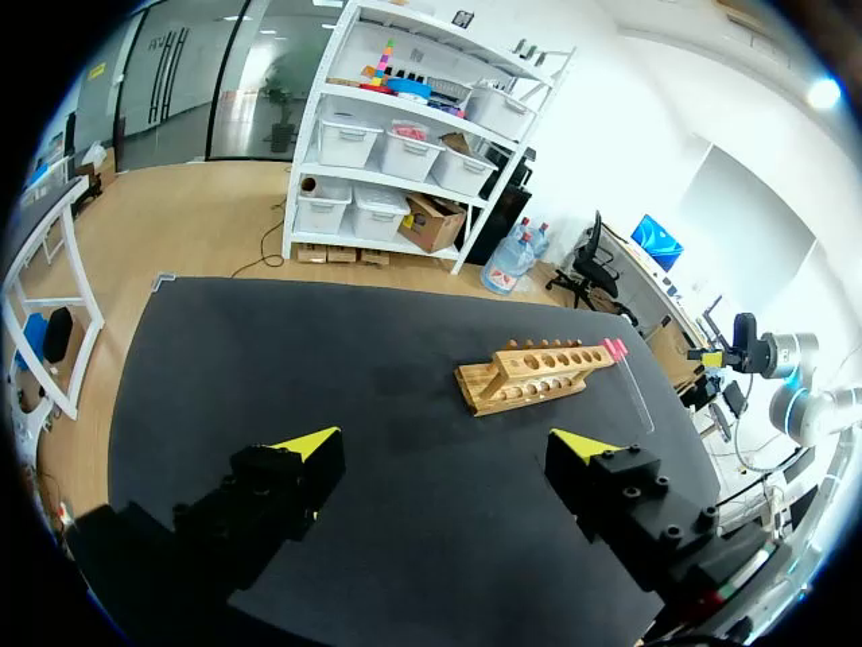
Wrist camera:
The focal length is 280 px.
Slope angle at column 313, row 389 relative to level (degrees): 0
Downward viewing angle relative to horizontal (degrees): 41
